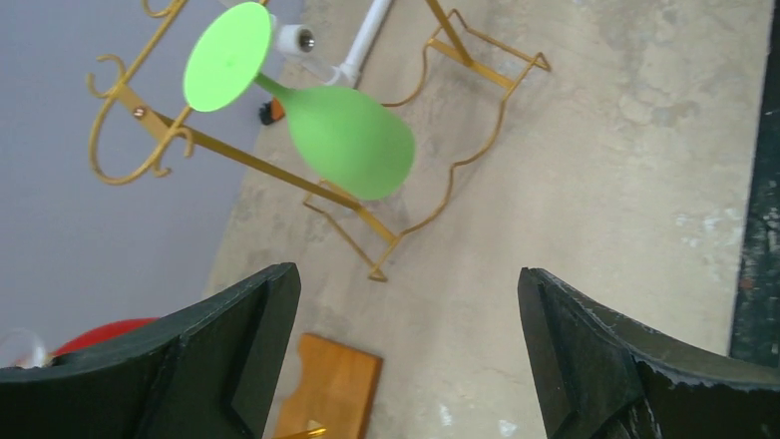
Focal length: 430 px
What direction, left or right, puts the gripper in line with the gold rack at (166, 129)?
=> left
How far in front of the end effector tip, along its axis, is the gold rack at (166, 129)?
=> approximately 5.6in
